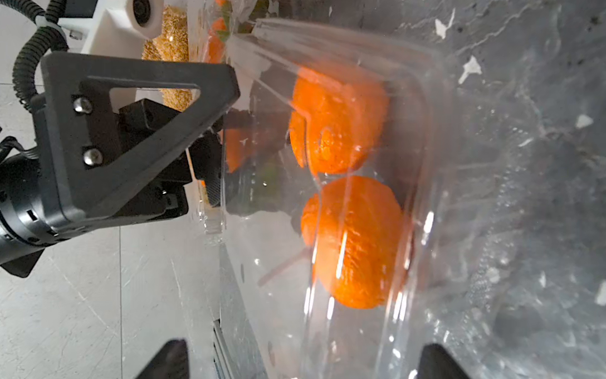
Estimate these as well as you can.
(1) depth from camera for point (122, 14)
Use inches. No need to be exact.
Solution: Approx. 8 in
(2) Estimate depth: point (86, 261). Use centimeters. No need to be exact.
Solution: Approx. 69 cm
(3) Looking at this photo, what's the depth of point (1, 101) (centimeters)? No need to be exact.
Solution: Approx. 63 cm
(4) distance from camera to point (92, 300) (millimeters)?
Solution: Approx. 701 mm
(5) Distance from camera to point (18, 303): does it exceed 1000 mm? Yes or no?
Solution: No
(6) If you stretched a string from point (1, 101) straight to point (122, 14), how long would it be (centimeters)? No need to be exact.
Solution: Approx. 59 cm
